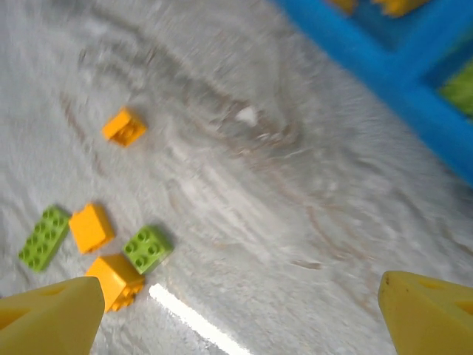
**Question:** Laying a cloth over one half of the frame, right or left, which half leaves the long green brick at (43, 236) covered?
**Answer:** Left.

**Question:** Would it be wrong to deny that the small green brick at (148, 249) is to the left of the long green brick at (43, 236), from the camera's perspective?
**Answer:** No.

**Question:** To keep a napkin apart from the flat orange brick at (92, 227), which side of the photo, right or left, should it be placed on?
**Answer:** Right.

